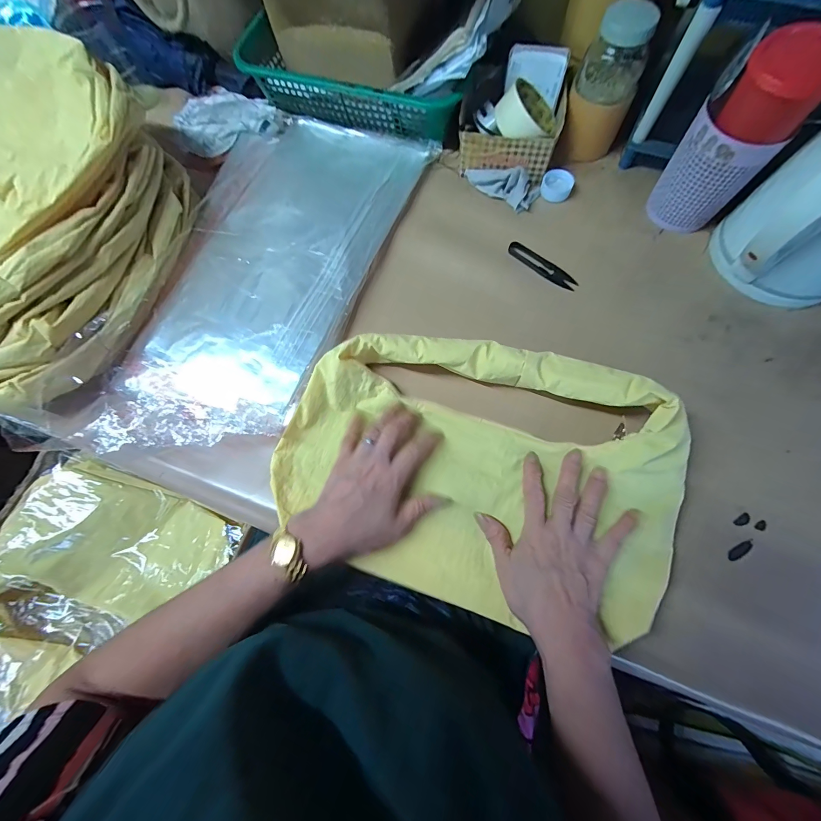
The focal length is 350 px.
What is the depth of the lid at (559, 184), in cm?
48.5
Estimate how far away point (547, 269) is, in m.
0.45
